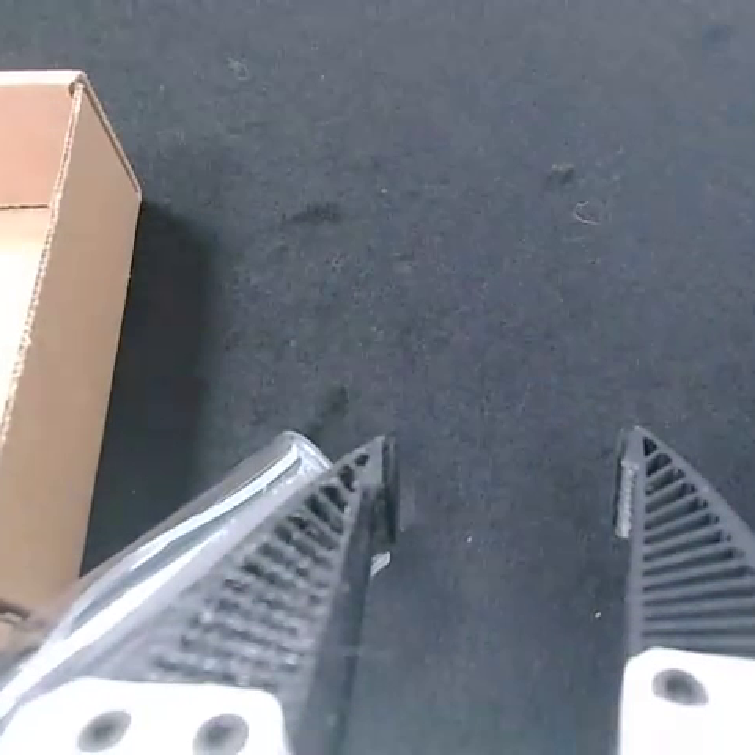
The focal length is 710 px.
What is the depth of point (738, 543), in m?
0.100
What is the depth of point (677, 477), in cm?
12.1
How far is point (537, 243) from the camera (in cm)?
24.4
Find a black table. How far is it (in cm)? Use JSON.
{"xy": [601, 236], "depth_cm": 24.5}
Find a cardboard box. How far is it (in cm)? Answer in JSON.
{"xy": [43, 315], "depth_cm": 17.2}
